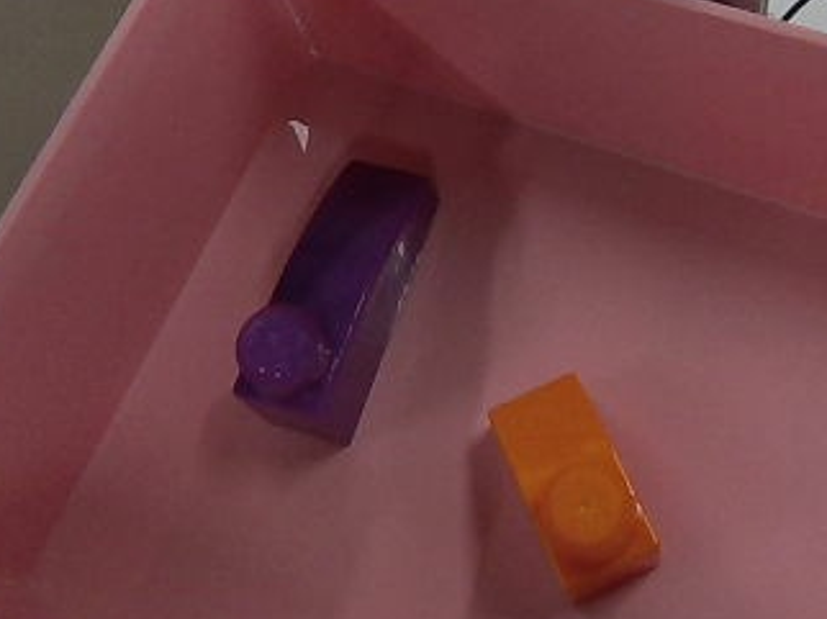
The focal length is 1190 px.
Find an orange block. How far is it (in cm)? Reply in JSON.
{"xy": [591, 522], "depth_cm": 32.4}
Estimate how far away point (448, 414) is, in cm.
40.1
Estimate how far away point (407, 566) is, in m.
0.381
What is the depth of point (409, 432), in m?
0.400
